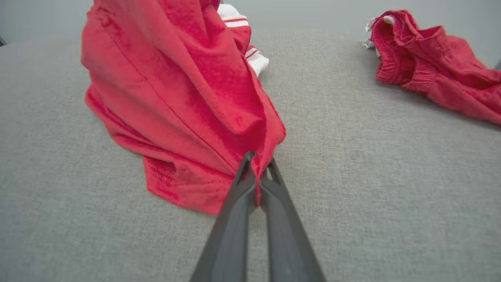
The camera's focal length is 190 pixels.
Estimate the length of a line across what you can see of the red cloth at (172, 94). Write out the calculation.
Actual span ≈ 17.3 cm
Endpoints: (113, 138), (249, 40)
Apparent span = √((249 - 113)² + (138 - 40)²) = 168 px
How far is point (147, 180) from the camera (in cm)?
14.5
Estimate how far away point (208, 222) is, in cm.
13.0
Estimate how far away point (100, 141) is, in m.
0.18
